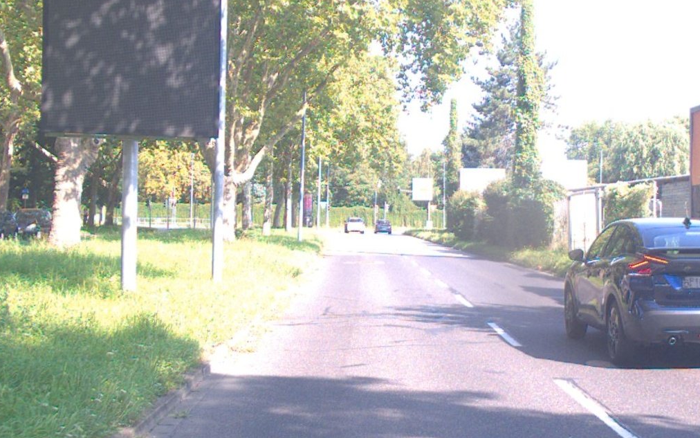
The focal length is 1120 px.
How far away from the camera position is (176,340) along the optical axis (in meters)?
10.6

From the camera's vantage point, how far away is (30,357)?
832 centimetres

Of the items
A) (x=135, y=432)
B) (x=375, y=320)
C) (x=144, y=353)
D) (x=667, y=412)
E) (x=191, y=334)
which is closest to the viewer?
(x=135, y=432)

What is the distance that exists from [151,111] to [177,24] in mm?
1245

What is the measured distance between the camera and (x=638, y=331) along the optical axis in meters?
11.0

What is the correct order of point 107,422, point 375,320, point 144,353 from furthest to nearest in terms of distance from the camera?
1. point 375,320
2. point 144,353
3. point 107,422

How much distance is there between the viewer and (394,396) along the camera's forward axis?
939 cm

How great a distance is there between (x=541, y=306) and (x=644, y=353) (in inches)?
304

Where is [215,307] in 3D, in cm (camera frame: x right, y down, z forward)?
(-168, 106, 1408)

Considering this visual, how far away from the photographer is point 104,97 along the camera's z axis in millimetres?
15969

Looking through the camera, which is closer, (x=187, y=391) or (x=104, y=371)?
(x=104, y=371)

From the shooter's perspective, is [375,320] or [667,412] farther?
[375,320]

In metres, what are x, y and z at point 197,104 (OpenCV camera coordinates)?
(-2.20, -1.57, 16.27)

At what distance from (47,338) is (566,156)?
204 feet

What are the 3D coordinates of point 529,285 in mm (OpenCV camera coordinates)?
(4019, 1422, 24888)

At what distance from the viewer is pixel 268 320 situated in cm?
1591

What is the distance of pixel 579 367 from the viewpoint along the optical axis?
1112 centimetres

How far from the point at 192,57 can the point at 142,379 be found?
8424 millimetres

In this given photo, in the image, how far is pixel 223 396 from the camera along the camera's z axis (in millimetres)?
9485

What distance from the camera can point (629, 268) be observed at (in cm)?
1090

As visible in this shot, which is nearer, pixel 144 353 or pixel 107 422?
pixel 107 422

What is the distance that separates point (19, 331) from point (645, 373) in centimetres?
583

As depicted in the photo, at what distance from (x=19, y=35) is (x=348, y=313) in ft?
50.1
